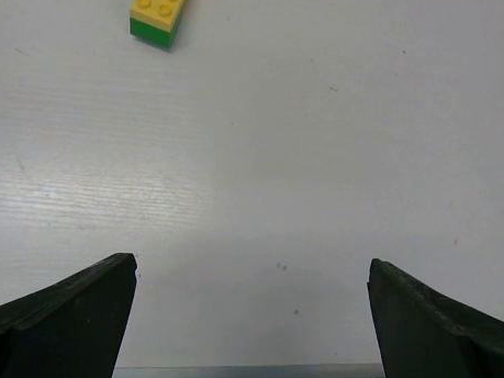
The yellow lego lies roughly 253mm from the fingertips.
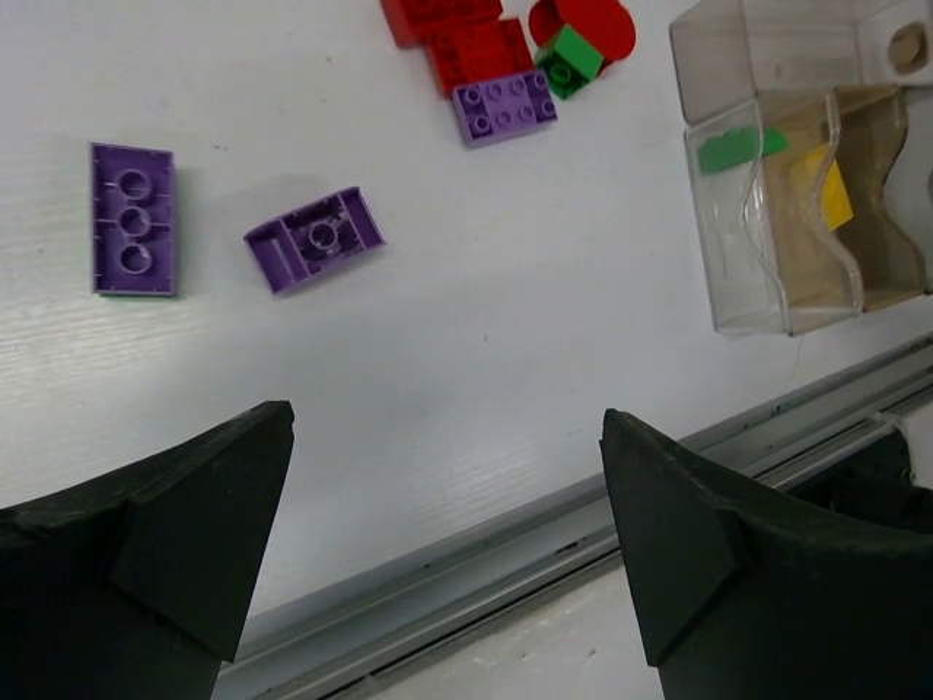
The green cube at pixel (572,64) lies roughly 277mm from the fingertips.
